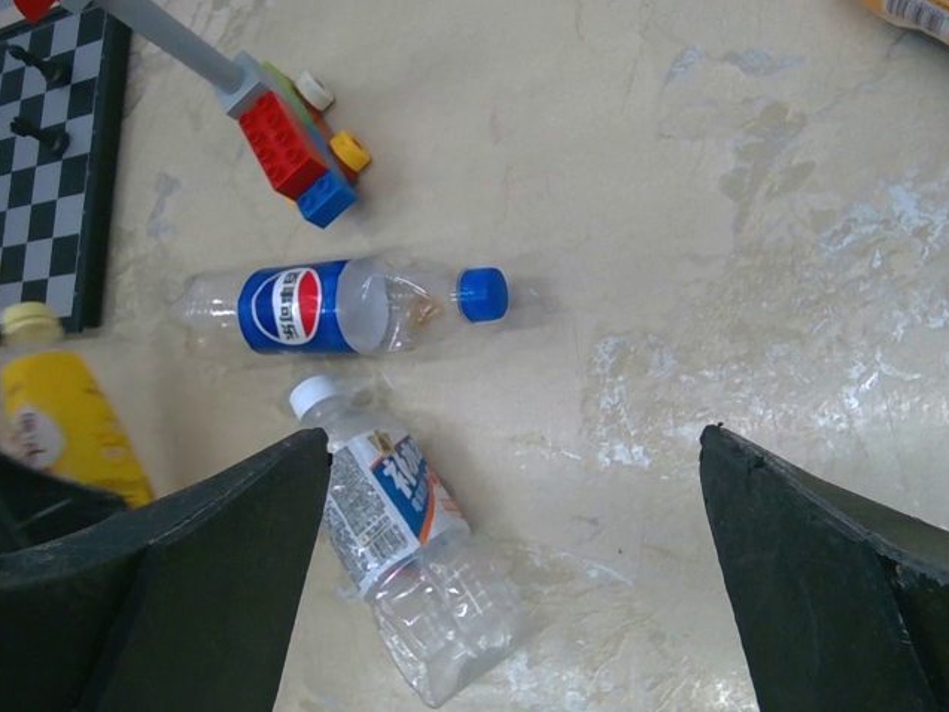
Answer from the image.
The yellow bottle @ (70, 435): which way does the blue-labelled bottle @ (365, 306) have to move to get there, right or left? left
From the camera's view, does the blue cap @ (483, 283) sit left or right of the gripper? left
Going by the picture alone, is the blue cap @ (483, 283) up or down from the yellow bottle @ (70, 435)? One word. up
